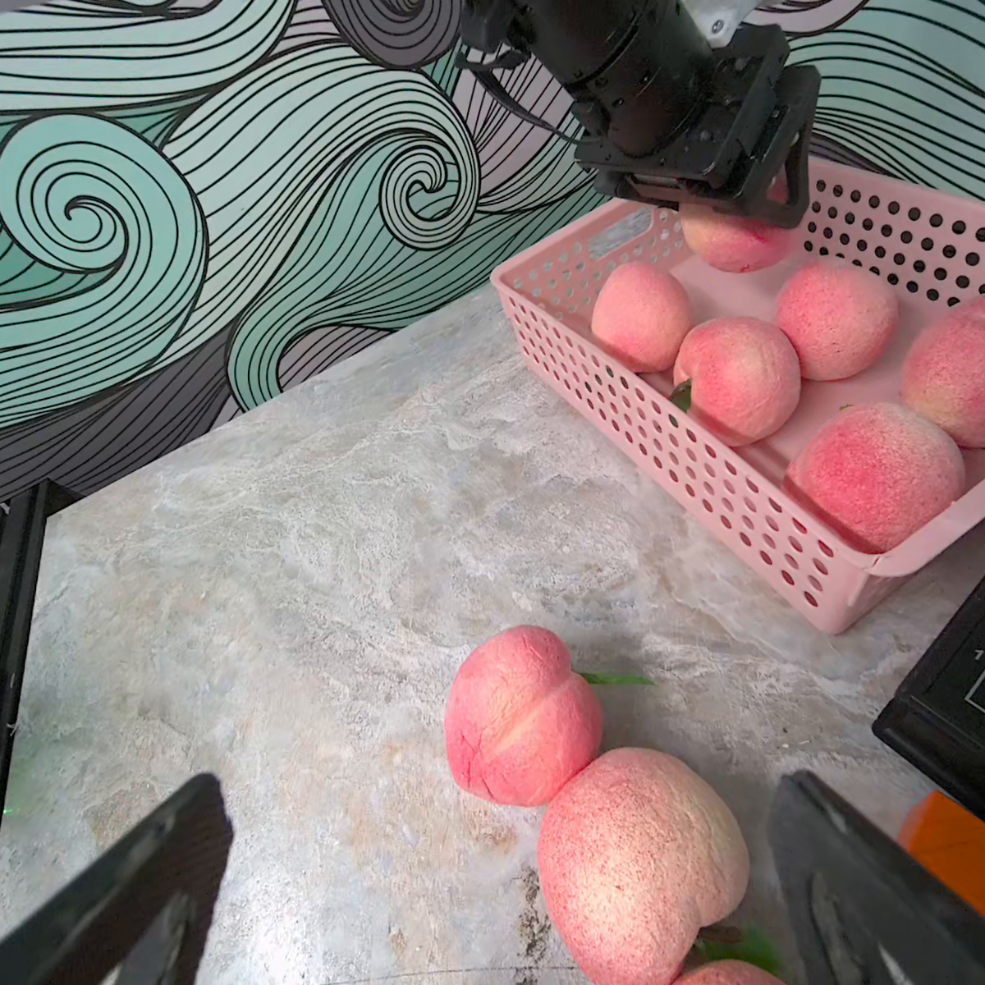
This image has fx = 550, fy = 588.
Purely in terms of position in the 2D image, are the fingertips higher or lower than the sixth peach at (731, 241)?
lower
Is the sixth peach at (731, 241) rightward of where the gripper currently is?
yes
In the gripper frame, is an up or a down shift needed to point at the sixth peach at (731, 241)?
up
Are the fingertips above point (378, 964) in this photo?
yes
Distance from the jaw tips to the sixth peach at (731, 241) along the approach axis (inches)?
11.6
